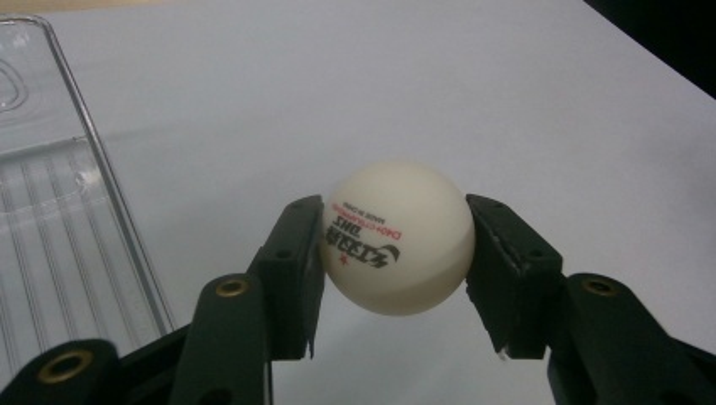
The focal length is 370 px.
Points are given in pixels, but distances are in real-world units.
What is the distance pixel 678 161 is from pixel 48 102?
19.84 inches

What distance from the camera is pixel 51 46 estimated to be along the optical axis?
23.5 cm

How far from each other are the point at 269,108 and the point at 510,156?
0.190 meters

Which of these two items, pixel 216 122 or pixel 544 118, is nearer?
pixel 216 122

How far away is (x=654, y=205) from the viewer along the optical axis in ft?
0.996

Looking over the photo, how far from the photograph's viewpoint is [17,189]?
0.187 m

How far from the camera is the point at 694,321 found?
0.816 ft

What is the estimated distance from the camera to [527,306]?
67 mm

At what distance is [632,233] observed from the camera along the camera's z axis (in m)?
0.279

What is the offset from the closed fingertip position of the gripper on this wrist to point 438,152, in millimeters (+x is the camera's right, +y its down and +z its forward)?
(50, -45, 161)

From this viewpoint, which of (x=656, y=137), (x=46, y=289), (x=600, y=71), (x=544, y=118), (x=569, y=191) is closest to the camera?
(x=46, y=289)

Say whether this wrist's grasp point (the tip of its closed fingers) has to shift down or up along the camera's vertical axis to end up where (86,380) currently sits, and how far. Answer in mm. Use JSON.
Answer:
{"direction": "down", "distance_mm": 17}

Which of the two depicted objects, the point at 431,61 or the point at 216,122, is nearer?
the point at 216,122

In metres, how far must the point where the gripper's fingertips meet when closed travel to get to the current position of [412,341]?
0.108

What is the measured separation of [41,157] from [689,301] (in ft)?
1.384

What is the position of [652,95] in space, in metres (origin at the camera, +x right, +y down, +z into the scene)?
(0.324, -0.118, 0.400)

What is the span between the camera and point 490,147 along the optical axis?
0.292 meters

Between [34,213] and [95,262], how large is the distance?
42 millimetres

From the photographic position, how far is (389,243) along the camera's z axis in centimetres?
6.8

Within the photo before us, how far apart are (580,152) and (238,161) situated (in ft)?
0.924

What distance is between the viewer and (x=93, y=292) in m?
0.172

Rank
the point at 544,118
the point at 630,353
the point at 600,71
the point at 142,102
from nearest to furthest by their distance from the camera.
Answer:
the point at 630,353 → the point at 142,102 → the point at 544,118 → the point at 600,71

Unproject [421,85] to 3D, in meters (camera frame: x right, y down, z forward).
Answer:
(0.054, -0.100, 0.311)

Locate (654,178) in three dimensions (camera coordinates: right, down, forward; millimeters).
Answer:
(263, -22, 323)

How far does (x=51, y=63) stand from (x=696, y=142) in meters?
0.556

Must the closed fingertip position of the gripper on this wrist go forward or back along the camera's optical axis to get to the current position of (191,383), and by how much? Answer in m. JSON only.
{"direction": "back", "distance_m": 0.065}

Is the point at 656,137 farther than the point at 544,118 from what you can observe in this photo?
Yes
